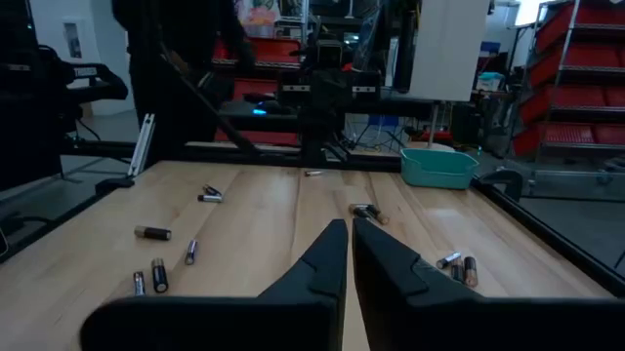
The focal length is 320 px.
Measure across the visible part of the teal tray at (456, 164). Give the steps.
Physical span ≈ 14.8 cm
Opposite edges: (401, 166), (473, 171)
Span in the image = sqrt((473 - 401)^2 + (171 - 166)^2) = 72 px
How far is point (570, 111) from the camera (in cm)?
266.6
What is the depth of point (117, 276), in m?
0.352
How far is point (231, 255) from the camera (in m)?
0.403
